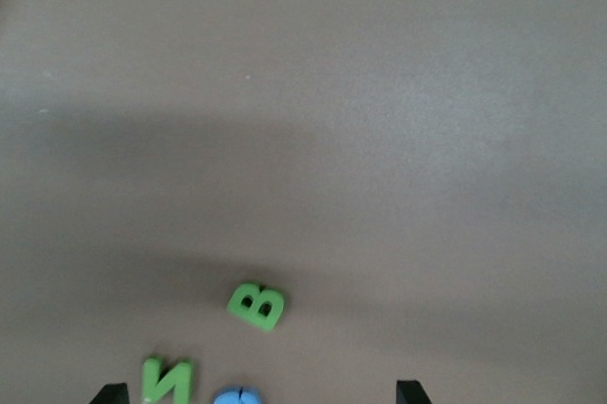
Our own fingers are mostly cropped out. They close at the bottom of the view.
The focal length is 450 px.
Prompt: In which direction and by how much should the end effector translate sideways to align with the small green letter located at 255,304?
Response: From here, 1.1 centimeters to the left.

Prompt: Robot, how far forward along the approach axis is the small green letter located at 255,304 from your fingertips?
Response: 10.9 centimeters or so.

